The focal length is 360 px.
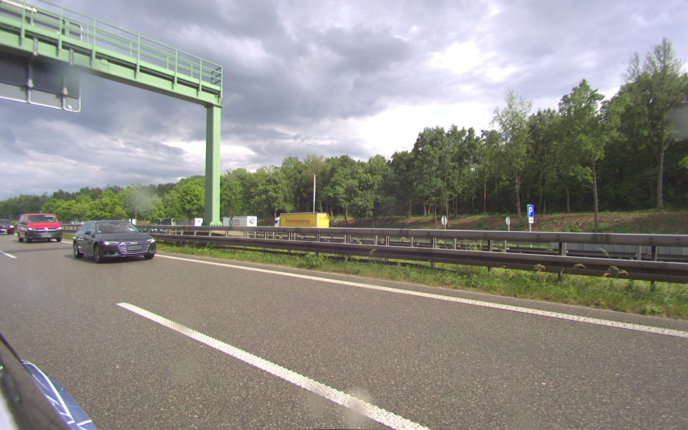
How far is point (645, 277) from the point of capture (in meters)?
5.70

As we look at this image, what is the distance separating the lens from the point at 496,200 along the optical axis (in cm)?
6736

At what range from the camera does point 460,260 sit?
773 centimetres

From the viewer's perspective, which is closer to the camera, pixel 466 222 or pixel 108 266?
pixel 108 266

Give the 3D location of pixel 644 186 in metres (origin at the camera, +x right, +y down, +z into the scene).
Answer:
(39.25, -3.46, 45.89)

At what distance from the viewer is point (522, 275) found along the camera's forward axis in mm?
6884

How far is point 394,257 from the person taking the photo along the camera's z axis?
28.8 feet

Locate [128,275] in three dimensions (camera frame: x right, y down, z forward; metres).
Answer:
(-5.64, 1.62, 9.60)

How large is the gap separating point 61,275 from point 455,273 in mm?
10336

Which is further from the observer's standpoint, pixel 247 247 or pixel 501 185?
pixel 501 185

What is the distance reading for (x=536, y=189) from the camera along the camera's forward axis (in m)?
56.9

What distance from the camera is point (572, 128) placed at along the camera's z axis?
3643 centimetres

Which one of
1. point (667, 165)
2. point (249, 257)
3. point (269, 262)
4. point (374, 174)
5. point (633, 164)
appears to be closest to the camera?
point (269, 262)

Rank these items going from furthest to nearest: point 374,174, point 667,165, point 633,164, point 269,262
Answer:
point 374,174 > point 633,164 > point 667,165 > point 269,262

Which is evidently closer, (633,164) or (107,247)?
(107,247)

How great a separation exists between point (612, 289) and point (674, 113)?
5306 cm

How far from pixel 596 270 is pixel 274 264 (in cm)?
812

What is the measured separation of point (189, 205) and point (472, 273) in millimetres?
76370

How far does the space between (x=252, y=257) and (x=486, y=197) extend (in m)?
65.1

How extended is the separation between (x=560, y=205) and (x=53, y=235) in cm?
6409

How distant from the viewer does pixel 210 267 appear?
1058cm

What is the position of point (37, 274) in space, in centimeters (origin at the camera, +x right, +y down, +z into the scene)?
(-835, 164, 990)

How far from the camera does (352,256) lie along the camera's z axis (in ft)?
34.1
